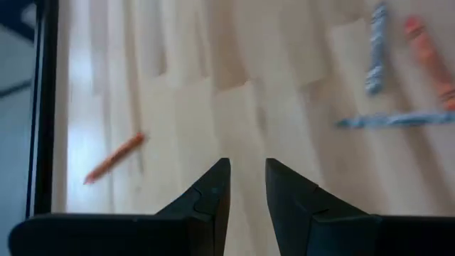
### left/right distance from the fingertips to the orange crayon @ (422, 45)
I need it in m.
right: 0.155 m

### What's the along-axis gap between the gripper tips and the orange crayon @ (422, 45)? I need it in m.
about 0.111 m

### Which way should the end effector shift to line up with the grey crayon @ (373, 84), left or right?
right

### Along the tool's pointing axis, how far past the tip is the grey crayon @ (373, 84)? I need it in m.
about 0.105 m

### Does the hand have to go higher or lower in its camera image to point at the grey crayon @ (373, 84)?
up

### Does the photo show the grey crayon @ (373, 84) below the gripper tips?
no

